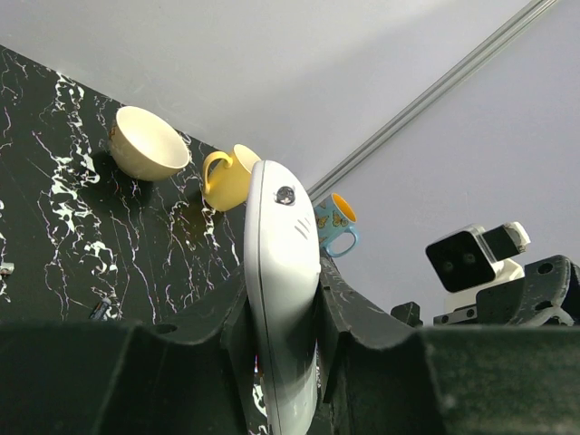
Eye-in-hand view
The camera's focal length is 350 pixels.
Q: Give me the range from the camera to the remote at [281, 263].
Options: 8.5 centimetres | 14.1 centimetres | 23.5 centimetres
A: 8.5 centimetres
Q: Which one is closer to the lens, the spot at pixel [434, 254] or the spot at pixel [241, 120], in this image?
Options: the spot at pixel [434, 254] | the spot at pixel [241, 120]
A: the spot at pixel [434, 254]
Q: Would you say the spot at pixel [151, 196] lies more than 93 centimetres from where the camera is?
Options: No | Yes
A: No
